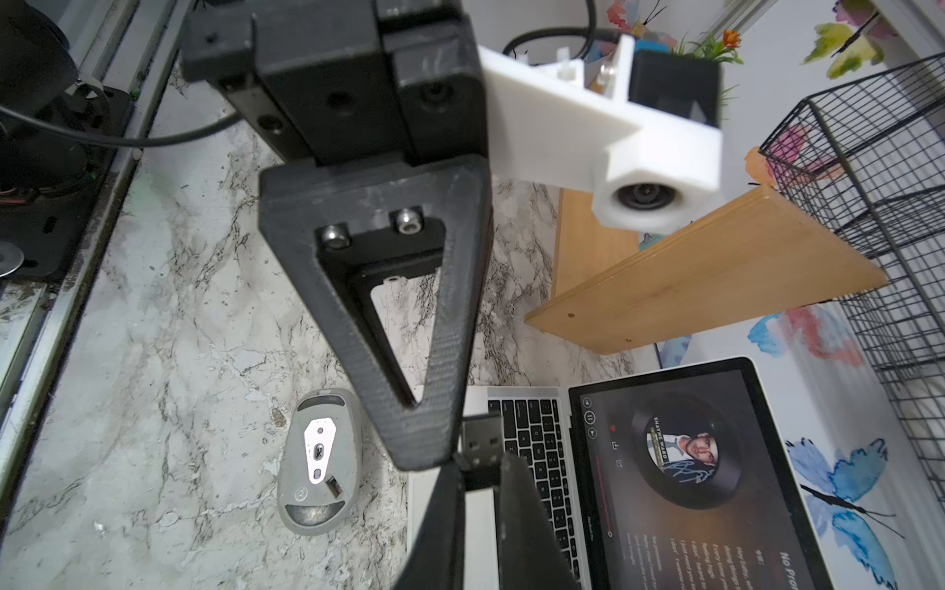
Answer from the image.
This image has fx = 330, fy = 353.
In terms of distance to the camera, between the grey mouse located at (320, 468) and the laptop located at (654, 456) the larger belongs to the laptop.
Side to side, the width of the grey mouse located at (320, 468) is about 64 millimetres.
